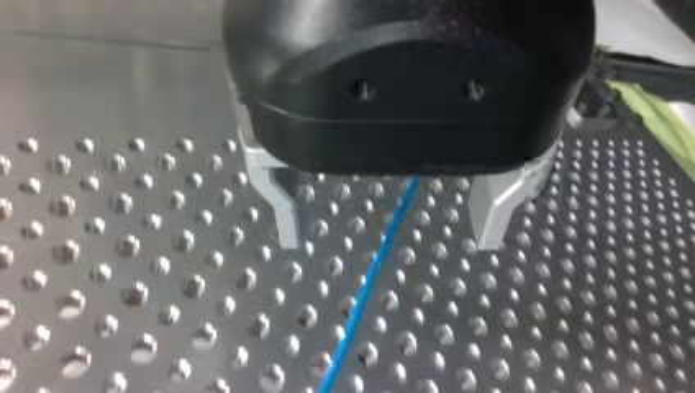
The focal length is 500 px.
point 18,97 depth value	20.8 cm
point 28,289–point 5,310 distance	0.9 cm
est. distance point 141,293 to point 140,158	6.5 cm
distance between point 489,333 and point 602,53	38.5 cm
